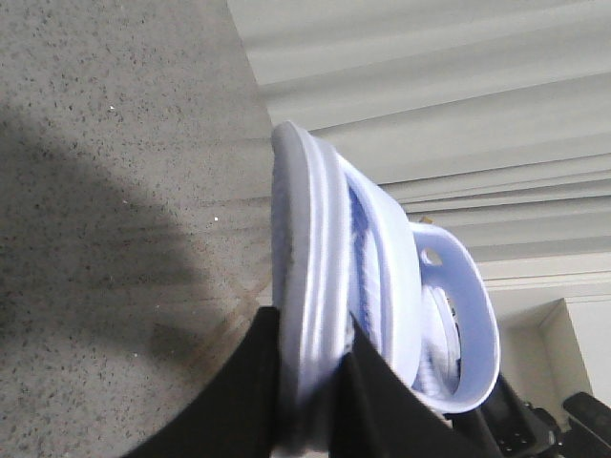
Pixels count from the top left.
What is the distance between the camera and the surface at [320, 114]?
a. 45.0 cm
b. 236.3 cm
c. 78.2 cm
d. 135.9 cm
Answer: c.
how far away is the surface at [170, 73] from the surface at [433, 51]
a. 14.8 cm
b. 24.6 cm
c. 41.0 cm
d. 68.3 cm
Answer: c.
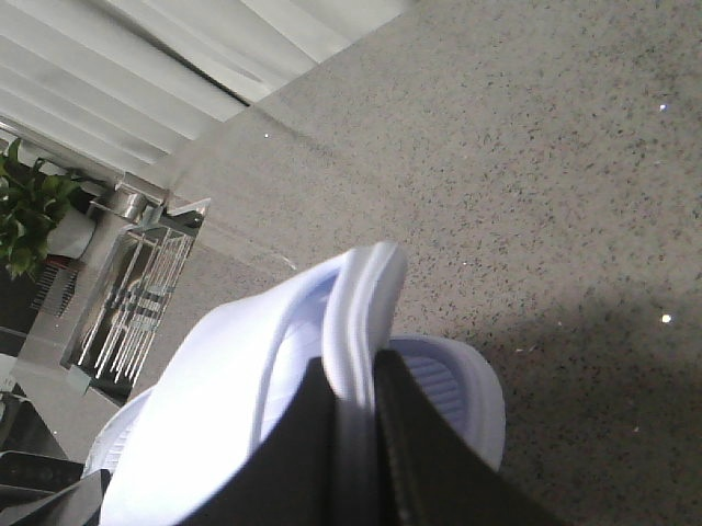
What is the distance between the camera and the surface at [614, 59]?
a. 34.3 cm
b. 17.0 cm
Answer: a.
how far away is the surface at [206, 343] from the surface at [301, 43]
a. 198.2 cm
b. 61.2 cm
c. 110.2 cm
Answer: b.
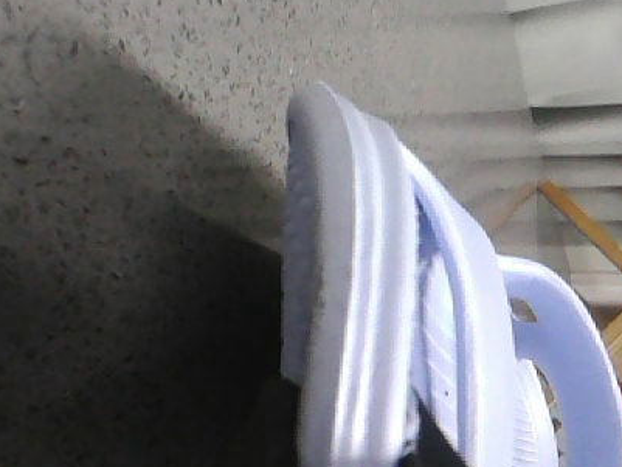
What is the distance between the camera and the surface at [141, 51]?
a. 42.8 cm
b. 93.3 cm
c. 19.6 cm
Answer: c.
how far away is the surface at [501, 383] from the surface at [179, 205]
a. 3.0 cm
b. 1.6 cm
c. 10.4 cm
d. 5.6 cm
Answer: c.
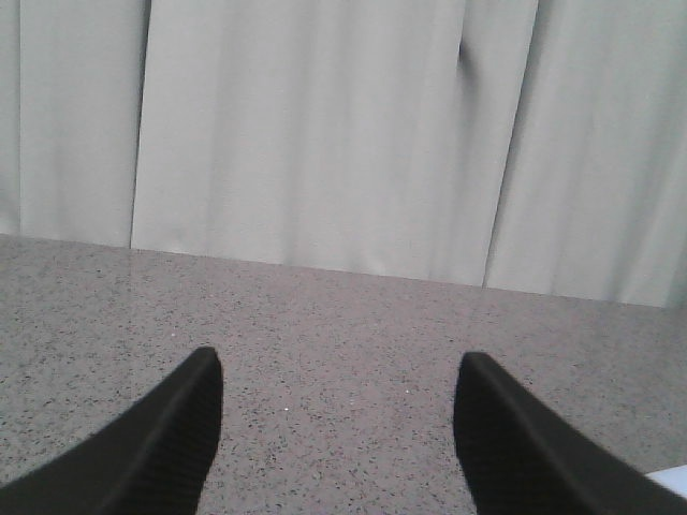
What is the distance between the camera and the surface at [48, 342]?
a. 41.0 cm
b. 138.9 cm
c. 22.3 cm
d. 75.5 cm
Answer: a.
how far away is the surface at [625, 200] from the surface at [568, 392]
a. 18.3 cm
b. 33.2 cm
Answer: b.
